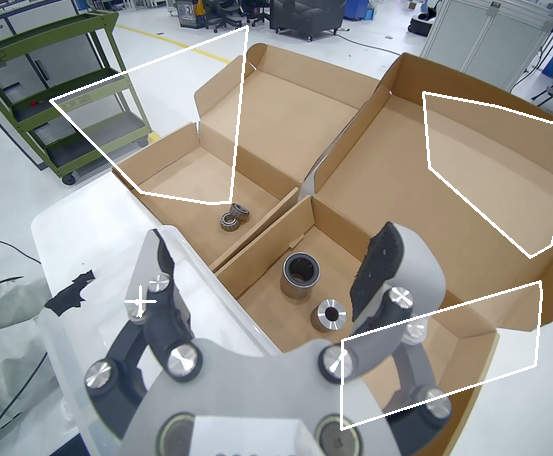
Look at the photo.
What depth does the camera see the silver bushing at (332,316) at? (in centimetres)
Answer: 27.3 centimetres
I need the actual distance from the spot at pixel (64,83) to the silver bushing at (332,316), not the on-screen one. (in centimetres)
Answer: 185.9 centimetres
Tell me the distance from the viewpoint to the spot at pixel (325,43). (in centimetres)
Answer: 268.0 centimetres
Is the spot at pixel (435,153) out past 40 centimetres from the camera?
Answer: no
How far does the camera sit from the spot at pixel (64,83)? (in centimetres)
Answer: 114.5 centimetres
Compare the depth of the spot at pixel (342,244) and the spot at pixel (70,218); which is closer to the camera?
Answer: the spot at pixel (342,244)
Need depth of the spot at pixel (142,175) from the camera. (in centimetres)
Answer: 45.3 centimetres
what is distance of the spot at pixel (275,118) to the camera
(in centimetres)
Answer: 43.8 centimetres
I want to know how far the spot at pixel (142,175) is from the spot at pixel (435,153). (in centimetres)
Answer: 54.7 centimetres
